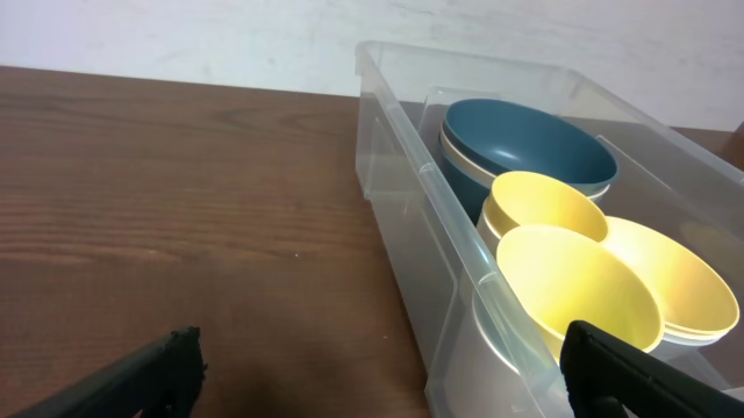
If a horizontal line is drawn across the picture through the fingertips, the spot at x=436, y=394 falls below it.
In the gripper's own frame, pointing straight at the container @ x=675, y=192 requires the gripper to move down.
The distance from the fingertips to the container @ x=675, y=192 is 346 millimetres.
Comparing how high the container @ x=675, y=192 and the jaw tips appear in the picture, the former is higher.
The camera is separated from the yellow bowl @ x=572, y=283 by 195 millimetres.
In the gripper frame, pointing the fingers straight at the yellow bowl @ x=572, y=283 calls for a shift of 104 millimetres right and 48 millimetres down.
